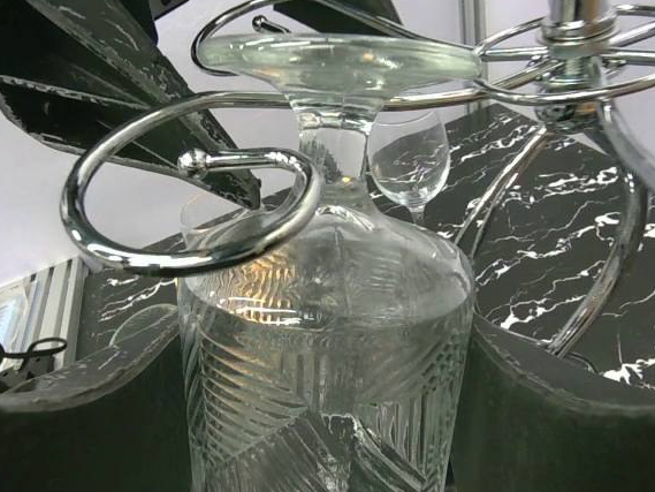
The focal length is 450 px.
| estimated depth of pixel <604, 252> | 47.6cm |
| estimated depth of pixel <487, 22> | 71.1cm |
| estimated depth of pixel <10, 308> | 66.1cm |
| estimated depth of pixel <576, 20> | 10.9cm |
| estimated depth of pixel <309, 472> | 8.5cm |
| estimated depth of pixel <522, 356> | 9.1cm |
